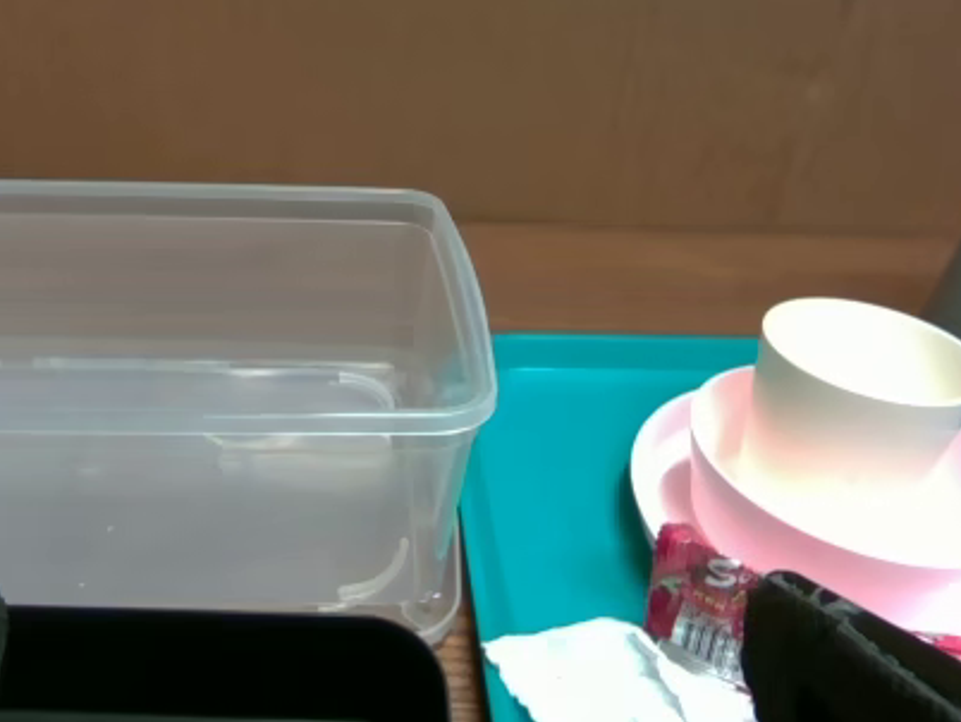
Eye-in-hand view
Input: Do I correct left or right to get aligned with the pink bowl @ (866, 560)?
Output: Pretty sure it's right.
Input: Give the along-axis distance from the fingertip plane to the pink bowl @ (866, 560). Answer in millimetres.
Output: It's 125 mm.
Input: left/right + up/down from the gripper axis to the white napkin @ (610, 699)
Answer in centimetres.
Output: To center the white napkin @ (610, 699) on the tool axis, the gripper moves 8 cm to the right and 14 cm down.
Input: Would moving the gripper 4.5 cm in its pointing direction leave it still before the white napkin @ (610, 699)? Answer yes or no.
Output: Yes
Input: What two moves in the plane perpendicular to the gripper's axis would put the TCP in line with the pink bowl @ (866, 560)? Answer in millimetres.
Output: The alignment correction needed for the pink bowl @ (866, 560) in the tool frame is 163 mm to the right and 109 mm down.
